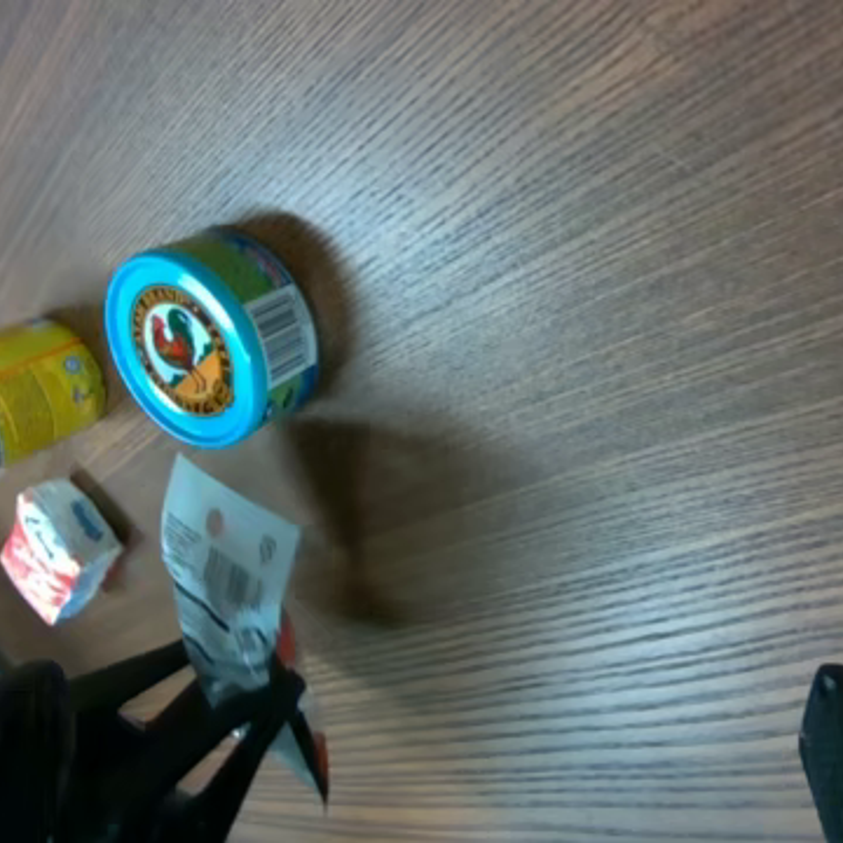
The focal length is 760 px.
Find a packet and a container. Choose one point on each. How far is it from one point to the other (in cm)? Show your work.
Packet: pixel (62, 549), depth ≈ 37.9 cm
Container: pixel (207, 312), depth ≈ 24.7 cm
Gap in the image plane ≈ 15.1 cm
Depth gap = 37.9 − 24.7 = 13.2 cm
Distance = √(gap in the image plane² + depth gap²) = √(15.1² + 13.2²) = 20.1 cm
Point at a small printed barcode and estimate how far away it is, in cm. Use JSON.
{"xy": [235, 588], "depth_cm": 24.8}
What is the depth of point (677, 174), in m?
0.187
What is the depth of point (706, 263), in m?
0.193
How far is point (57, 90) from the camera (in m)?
0.286
